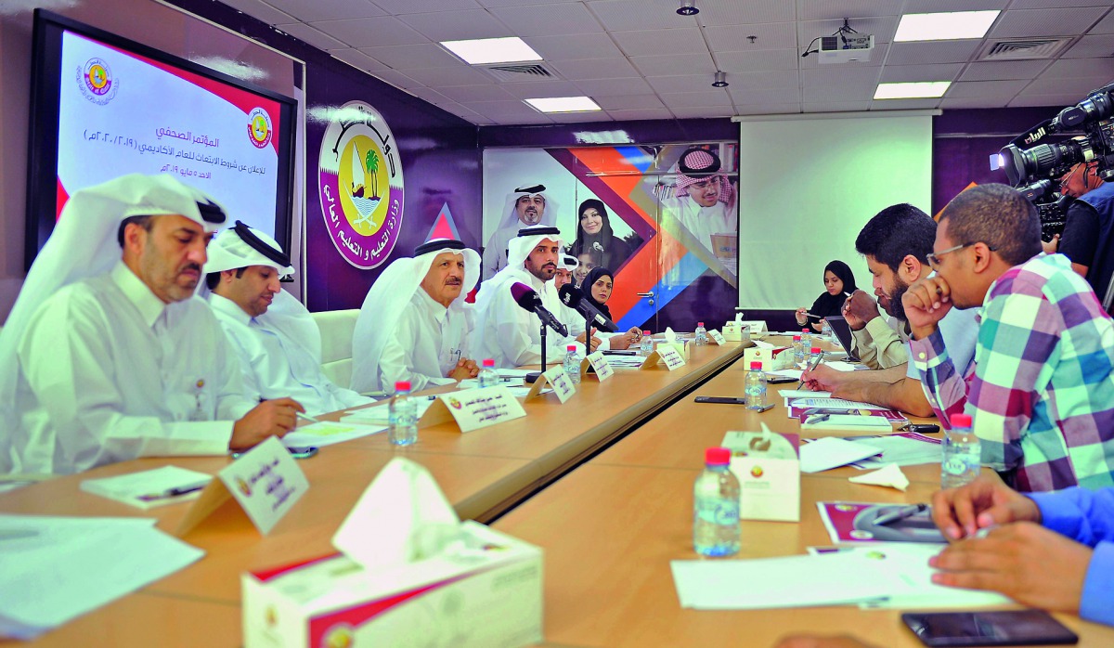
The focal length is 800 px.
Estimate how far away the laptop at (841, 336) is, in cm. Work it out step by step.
Edge pixels: (827, 316), (855, 359)
Physical size across the view ≈ 29.2 cm
Size in the image = √((855 − 827)² + (359 − 316)²) = 51 px
Distance = focal length × physical size ÷ size in the image = 800 × 29.2 ÷ 51 = 458.0 cm
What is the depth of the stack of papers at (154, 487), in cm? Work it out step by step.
Edge pixels: (96, 495), (211, 475)
Physical size across the view ≈ 21.9 cm
Size in the image = √((211 − 96)² + (495 − 475)²) = 117 px
Distance = focal length × physical size ÷ size in the image = 800 × 21.9 ÷ 117 = 149.7 cm
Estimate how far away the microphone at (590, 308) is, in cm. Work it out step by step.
Edge pixels: (560, 287), (617, 331)
Physical size across the view ≈ 31.7 cm
Size in the image = √((617 − 560)² + (331 − 287)²) = 72 px
Distance = focal length × physical size ÷ size in the image = 800 × 31.7 ÷ 72 = 352.2 cm
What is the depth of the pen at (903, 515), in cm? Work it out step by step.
Edge pixels: (874, 524), (925, 505)
Physical size across the view ≈ 8.8 cm
Size in the image = √((925 − 874)² + (524 − 505)²) = 54 px
Distance = focal length × physical size ÷ size in the image = 800 × 8.8 ÷ 54 = 130.4 cm
